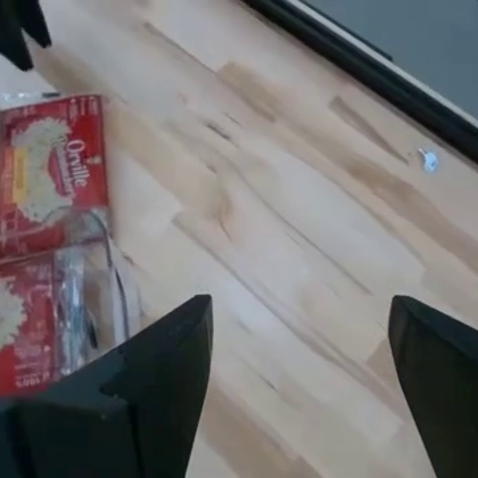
Counting everything to the gripper's left as seen by the camera, is the packet seen at <51, 130> one of the things counted?
(a) no
(b) yes
=> (b) yes
If the robot shifts sideways to the camera's left, does it go away from or toward the packet seen at <51, 130>?
(a) away from
(b) toward
=> (b) toward
